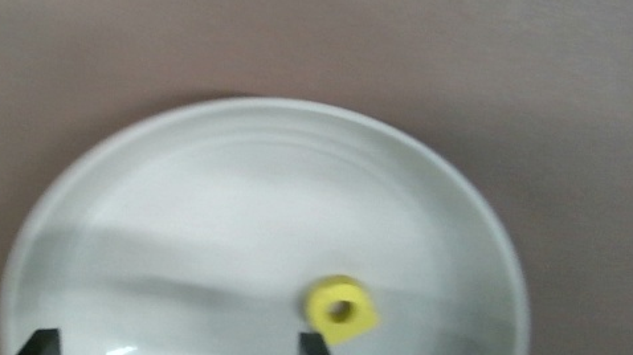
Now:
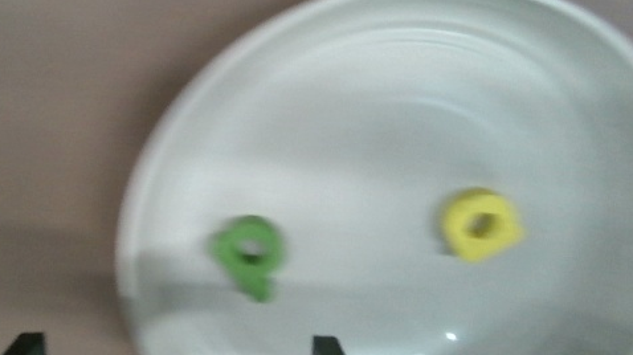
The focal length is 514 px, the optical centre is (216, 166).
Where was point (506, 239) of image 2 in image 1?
[361, 326]
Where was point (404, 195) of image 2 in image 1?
[273, 276]
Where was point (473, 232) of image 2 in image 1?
[333, 316]
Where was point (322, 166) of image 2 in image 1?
[198, 244]
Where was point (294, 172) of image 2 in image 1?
[173, 248]
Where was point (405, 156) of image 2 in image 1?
[274, 243]
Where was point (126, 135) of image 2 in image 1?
[30, 202]
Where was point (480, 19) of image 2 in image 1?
[330, 133]
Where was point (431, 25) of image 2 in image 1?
[289, 134]
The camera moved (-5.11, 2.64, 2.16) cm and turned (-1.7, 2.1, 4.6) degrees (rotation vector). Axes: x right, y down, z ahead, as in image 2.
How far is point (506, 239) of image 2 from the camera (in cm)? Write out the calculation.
In image 1: (361, 326)
Lens distortion: small
With the camera's turn undone = (361, 326) rotated by (1.7, -2.1, -4.6) degrees = (351, 297)
Parallax in x = 351 - 506 = -155 px
Pixels from centre = 351 - 216 = 135 px
Depth = (focal length · move right - pixels from centre · move ahead) / parallax = (514 · (-5.11) - 135 · 2.16) / (-155) = (-2626.54 - 291.6) / (-155) = -2918.14 / (-155) = 18.8 cm
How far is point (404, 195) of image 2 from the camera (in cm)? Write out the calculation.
In image 1: (273, 276)
Lens distortion: small
With the camera's turn undone = (273, 276) rotated by (1.7, -2.1, -4.6) degrees = (262, 256)
Parallax in x = 262 - 404 = -142 px
Pixels from centre = 262 - 216 = 46 px
Depth = (focal length · move right - pixels from centre · move ahead) / parallax = (514 · (-5.11) - 46 · 2.16) / (-142) = (-2626.54 - 99.36) / (-142) = -2725.9 / (-142) = 19.2 cm
